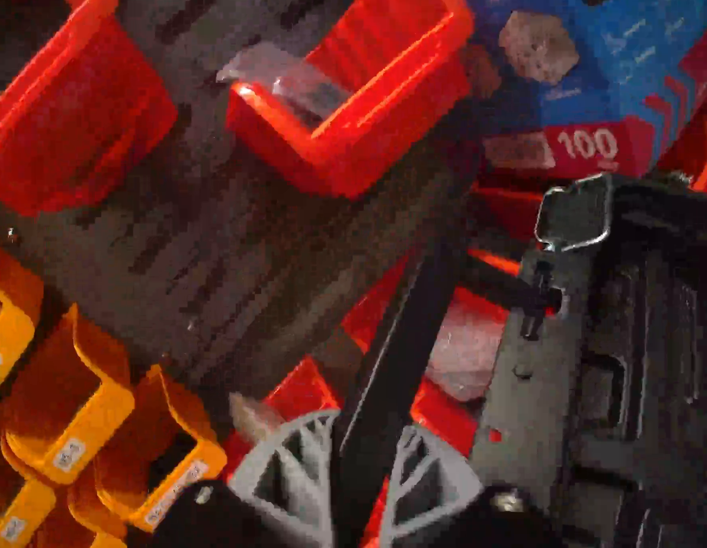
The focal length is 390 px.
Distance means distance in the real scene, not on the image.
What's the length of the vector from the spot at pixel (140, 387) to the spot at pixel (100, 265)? 100 mm.
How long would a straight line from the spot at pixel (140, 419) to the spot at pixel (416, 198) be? 295 mm.
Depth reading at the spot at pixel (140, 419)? 285 mm.
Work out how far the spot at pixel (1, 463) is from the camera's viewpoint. 269 mm.
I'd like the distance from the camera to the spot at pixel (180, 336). 314 mm.
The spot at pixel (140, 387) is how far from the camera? 287 mm.
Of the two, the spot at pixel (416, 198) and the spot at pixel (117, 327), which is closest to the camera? The spot at pixel (117, 327).
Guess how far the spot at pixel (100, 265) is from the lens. 285 mm.
